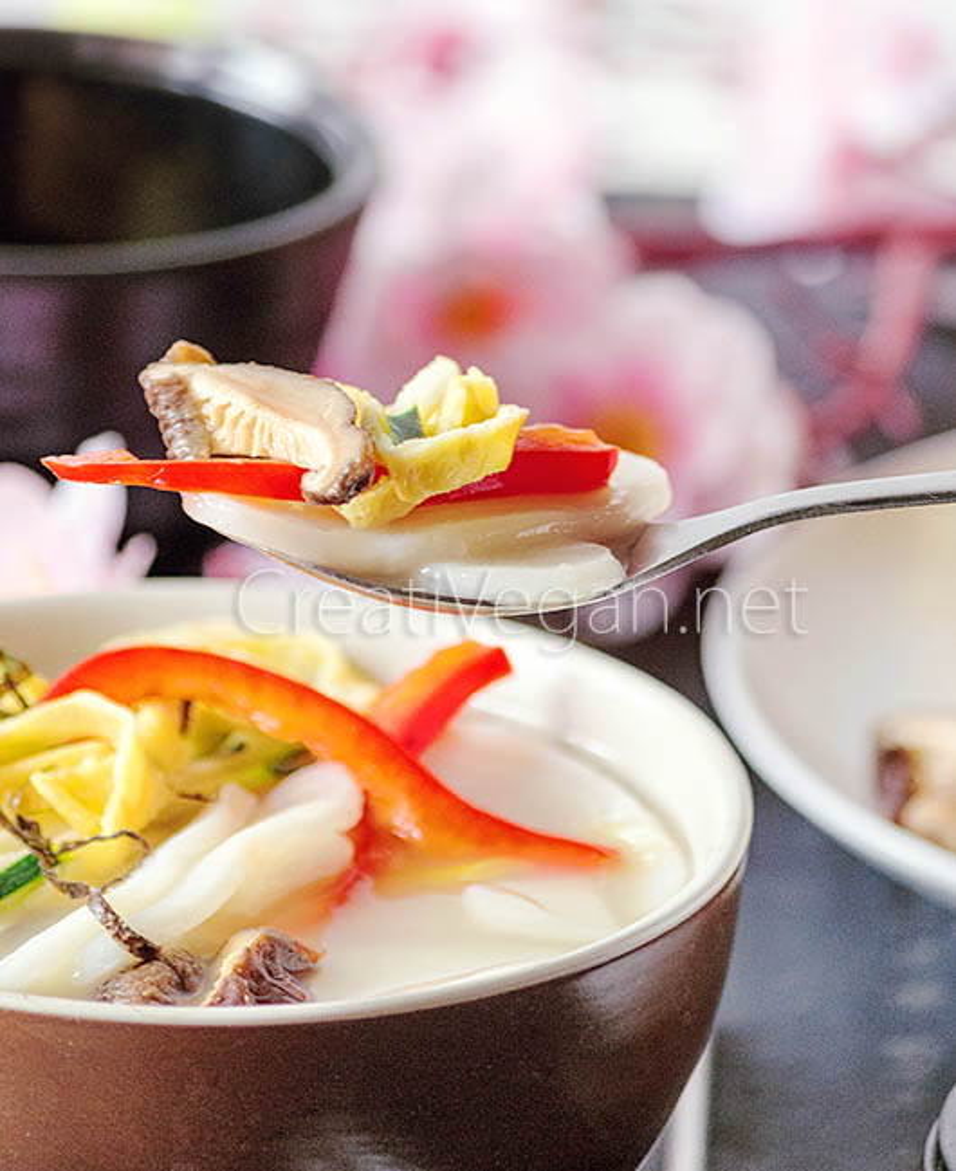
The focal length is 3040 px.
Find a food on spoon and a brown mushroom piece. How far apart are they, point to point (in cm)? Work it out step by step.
Food on spoon: at (390, 477), depth ≈ 37.9 cm
Brown mushroom piece: at (260, 419), depth ≈ 38.1 cm
Difference in the image plane ≈ 1.8 cm
Depth difference = 38.1 − 37.9 = 0.2 cm
Straight-line distance = √(difference in the image plane² + depth difference²) = √(1.8² + 0.2²) = 1.8 cm
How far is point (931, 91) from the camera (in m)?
0.637
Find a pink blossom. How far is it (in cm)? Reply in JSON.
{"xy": [682, 412], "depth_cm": 56.8}
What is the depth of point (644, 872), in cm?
41.1
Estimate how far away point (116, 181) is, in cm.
59.9
